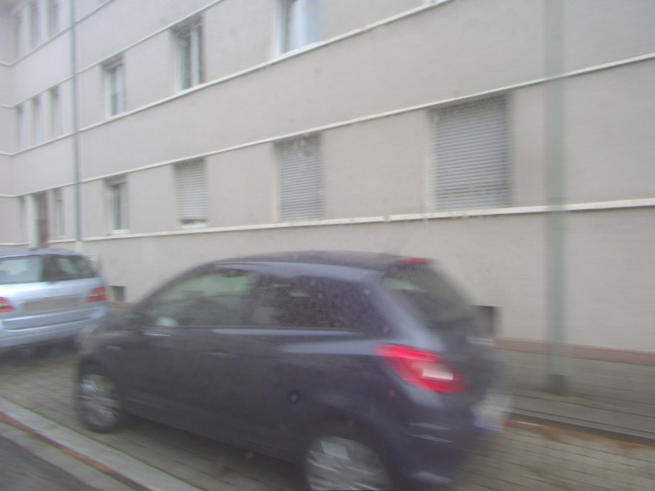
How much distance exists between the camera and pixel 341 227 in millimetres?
6846

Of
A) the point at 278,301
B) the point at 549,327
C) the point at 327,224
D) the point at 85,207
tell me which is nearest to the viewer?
the point at 278,301

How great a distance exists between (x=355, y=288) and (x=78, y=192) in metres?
12.2

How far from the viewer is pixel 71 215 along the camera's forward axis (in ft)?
41.1

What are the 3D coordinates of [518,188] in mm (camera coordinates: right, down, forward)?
(2532, -725, 5162)

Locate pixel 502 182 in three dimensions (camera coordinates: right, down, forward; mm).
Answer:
(2415, -831, 5418)

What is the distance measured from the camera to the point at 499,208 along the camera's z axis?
17.9ft

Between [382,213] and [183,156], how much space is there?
5.28 metres

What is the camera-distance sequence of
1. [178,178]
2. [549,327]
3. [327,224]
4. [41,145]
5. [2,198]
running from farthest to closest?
[2,198] > [41,145] > [178,178] > [327,224] > [549,327]

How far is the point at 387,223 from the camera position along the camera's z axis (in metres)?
6.32

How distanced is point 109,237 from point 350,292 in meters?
10.7

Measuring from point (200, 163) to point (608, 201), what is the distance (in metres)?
7.82

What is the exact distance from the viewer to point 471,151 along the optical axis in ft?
18.7

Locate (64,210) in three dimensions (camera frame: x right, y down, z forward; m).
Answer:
(-7.92, -1.02, 12.74)

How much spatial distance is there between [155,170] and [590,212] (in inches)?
359

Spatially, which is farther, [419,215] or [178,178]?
[178,178]

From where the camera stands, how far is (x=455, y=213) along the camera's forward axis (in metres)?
5.66

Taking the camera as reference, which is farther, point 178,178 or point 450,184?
point 178,178

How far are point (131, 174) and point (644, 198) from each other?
422 inches

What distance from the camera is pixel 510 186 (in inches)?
211

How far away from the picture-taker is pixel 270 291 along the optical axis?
8.89ft

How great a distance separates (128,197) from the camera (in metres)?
10.7

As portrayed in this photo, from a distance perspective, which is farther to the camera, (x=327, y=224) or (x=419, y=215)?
(x=327, y=224)
